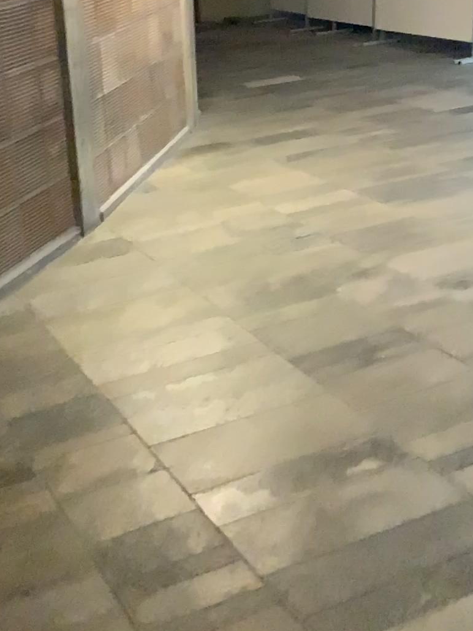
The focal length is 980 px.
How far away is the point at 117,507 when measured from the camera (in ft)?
8.10

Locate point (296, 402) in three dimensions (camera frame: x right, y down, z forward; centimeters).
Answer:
(17, 25, 293)

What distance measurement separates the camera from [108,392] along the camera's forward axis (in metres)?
3.01

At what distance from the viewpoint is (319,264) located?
391cm

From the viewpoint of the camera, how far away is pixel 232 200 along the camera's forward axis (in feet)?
15.3

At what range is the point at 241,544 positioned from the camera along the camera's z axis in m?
2.34

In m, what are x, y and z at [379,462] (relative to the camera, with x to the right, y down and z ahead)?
(0.37, 0.38, 2.63)

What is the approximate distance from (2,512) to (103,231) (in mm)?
2051

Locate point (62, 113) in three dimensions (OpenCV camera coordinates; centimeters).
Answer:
(-74, -86, 405)

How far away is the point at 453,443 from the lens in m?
2.70

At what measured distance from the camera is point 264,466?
2623mm

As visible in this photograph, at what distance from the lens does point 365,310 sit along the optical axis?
3.50 m

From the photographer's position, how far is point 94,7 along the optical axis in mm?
4341
